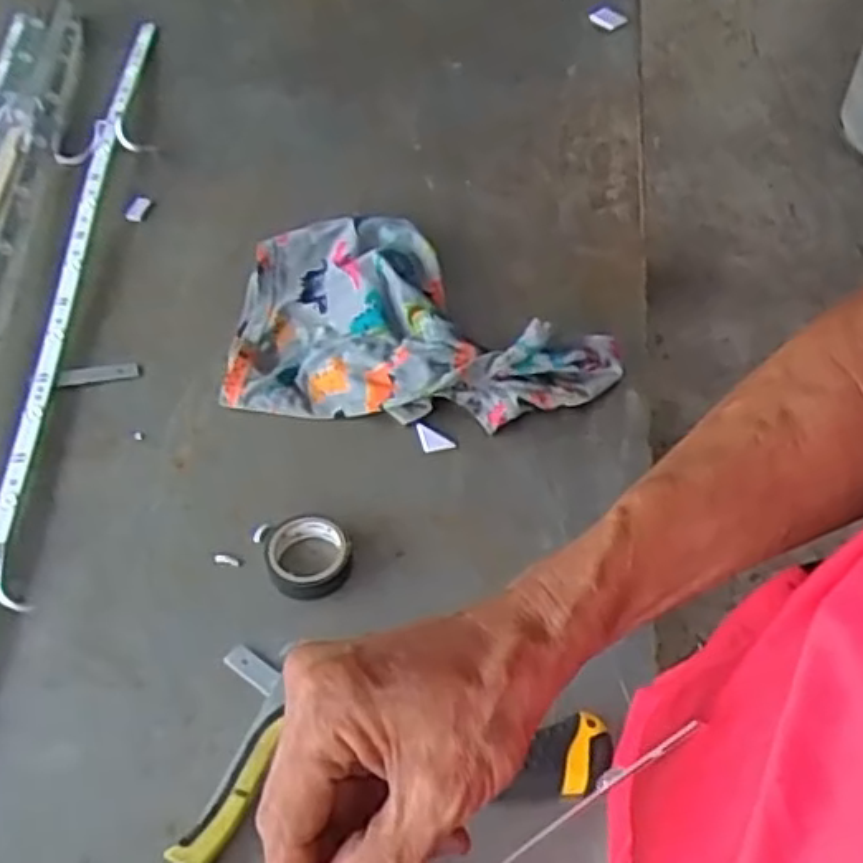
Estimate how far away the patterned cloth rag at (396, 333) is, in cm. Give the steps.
Opposite edges: (232, 338), (622, 371)
Physical span: about 30.6 cm
Span in pixels = sqrt((622 - 232)^2 + (371 - 338)^2) = 391 px
Focal length: about 930 px
Depth = focal length * physical span / span in pixels = 930 * 30.6 / 391 = 72.8 cm
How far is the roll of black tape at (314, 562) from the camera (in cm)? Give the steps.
Opposite edges: (264, 557), (352, 557)
Physical span: about 5.6 cm
Span in pixels = 352 - 264 = 88 px
Depth = focal length * physical span / span in pixels = 930 * 5.6 / 88 = 59.2 cm
